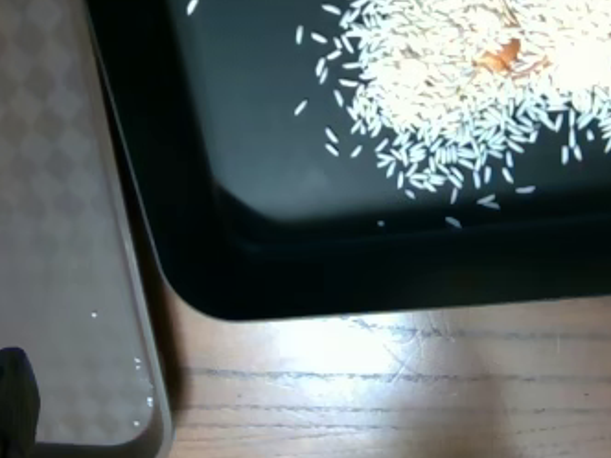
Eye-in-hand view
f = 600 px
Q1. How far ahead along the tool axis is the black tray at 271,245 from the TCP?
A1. 0.140 metres in the pointing direction.

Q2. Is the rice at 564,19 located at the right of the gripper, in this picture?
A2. yes

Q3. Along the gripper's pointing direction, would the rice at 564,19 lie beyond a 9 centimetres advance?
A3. yes

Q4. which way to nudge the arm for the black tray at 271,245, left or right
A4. Should be left.

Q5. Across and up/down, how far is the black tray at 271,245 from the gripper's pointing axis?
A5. It's 0.020 metres left and 0.055 metres down.

